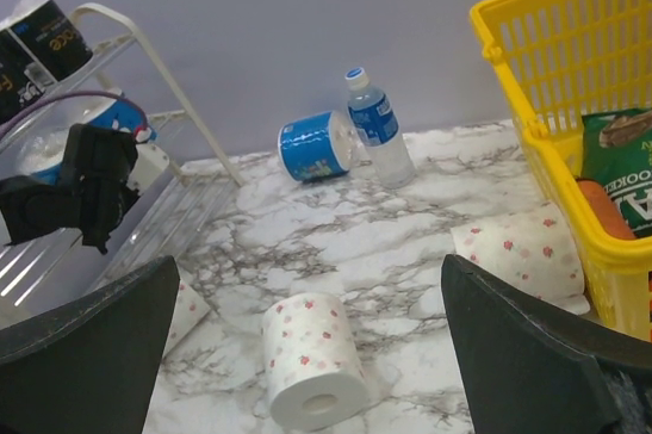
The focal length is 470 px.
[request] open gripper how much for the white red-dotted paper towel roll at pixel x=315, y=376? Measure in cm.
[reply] approx. 10.0 cm
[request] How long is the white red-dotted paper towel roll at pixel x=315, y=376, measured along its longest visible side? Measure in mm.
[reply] approx. 148 mm
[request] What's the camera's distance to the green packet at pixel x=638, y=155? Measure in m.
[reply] approx. 0.534 m
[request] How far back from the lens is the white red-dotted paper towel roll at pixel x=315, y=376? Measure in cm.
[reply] approx. 47.4 cm
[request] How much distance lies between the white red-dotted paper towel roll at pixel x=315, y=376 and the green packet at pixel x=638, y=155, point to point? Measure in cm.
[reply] approx. 44.1 cm
